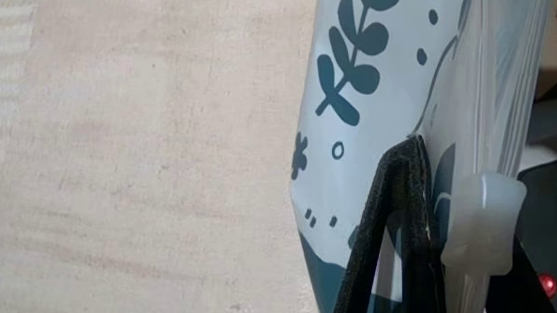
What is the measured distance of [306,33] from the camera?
0.188 meters

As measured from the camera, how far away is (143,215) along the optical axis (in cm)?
17.7

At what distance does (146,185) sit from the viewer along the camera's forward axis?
7.09 inches

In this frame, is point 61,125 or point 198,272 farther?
point 61,125

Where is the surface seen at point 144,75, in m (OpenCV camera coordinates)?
(-0.039, -0.024, 0.192)

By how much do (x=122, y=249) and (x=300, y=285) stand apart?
0.164 feet

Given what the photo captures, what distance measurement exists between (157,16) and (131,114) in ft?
0.109

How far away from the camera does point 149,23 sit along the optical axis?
7.81 inches

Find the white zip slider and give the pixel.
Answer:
[482,222]

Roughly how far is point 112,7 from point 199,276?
9.2 cm

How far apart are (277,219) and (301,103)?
3.5cm

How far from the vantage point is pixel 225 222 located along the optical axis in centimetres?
17.2

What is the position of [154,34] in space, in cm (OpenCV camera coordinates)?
(-3.7, -3.7, 19.7)

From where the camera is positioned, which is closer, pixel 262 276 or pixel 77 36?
pixel 262 276

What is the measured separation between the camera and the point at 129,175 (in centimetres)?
18.2

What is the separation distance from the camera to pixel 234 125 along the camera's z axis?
0.181 meters

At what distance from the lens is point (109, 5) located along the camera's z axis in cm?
20.4
